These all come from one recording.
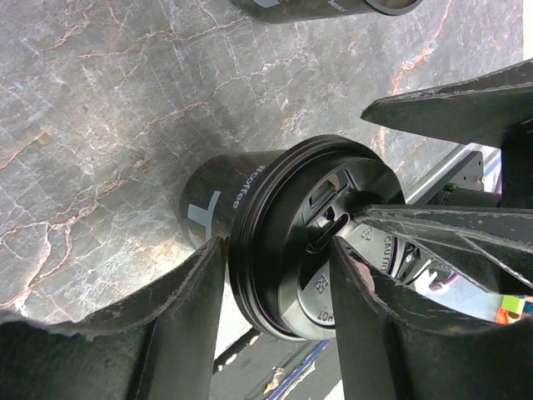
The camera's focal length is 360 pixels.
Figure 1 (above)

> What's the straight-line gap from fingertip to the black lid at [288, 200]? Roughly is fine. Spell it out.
three centimetres
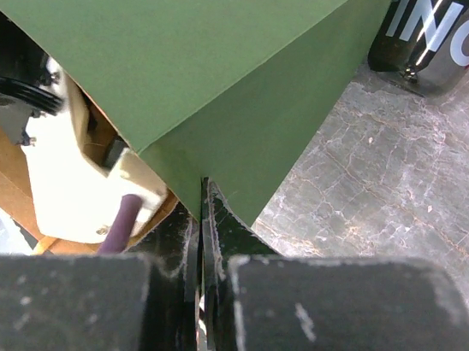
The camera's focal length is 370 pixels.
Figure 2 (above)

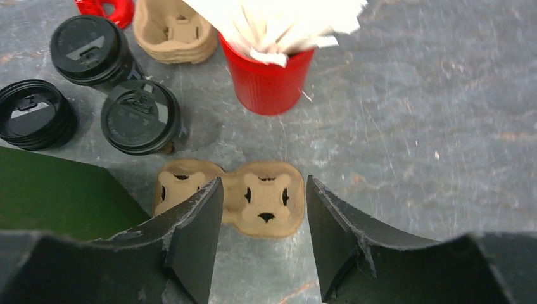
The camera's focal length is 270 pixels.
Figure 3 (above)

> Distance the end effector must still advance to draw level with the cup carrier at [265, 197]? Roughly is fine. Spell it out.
nine centimetres
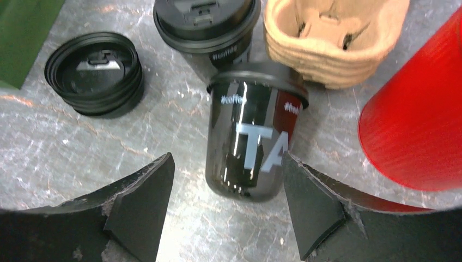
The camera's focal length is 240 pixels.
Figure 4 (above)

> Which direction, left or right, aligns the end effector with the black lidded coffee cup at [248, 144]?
right
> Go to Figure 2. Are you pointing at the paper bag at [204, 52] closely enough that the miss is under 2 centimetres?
no
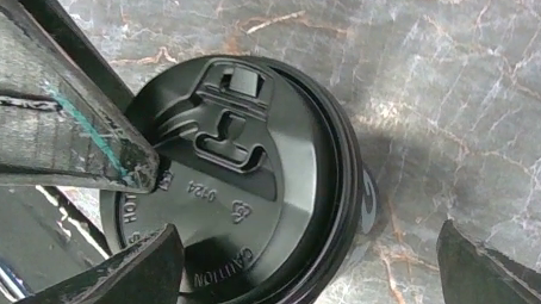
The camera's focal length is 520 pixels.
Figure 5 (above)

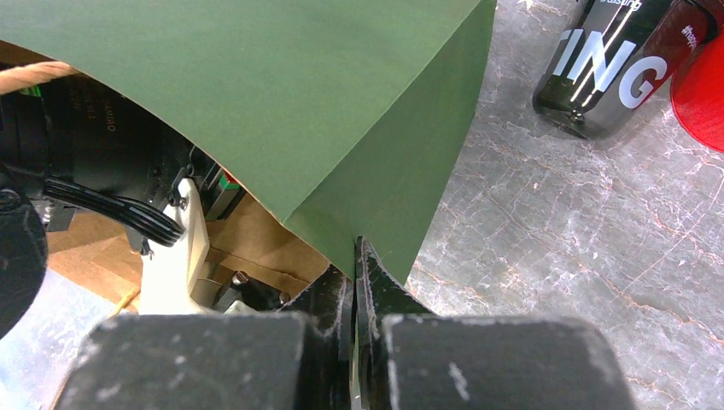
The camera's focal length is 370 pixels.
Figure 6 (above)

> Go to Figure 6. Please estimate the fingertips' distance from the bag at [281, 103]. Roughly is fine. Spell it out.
six centimetres
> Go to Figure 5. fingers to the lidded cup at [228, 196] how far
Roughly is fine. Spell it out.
three centimetres
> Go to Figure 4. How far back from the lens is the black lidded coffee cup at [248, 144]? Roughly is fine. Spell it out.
seventeen centimetres
